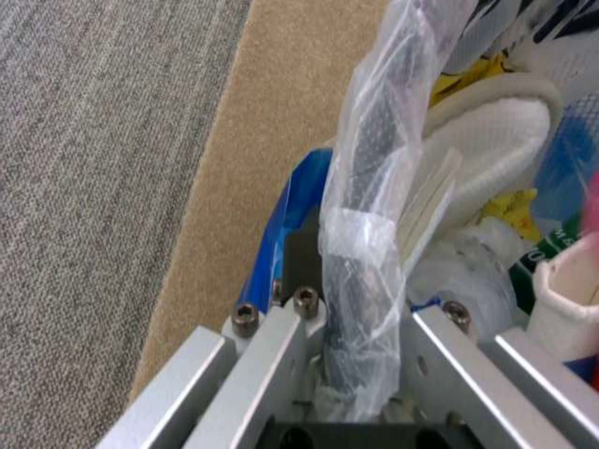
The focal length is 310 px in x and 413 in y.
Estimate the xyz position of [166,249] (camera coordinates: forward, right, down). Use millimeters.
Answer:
(359, -155, 20)

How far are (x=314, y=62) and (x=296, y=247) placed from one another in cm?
39.4

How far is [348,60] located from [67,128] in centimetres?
39.0

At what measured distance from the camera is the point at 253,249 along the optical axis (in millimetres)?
376

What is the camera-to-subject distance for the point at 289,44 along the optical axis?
0.460 meters

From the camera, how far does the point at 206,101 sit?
0.412m

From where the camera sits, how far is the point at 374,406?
0.093 m

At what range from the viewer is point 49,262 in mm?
324

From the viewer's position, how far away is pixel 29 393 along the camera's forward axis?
0.294m

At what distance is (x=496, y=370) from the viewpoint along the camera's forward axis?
7.0 centimetres

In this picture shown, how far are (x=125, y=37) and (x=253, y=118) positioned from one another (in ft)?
0.616

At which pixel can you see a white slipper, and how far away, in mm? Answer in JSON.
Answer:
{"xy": [500, 147], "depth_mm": 150}

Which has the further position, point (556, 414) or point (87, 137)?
point (87, 137)

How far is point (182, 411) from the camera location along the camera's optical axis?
67 mm

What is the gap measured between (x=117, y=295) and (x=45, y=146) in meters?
0.160

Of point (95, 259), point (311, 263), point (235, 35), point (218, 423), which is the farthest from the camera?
point (235, 35)

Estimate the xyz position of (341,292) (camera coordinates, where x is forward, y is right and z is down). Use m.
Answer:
(0.098, 0.014, 0.016)

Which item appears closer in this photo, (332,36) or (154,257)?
(154,257)
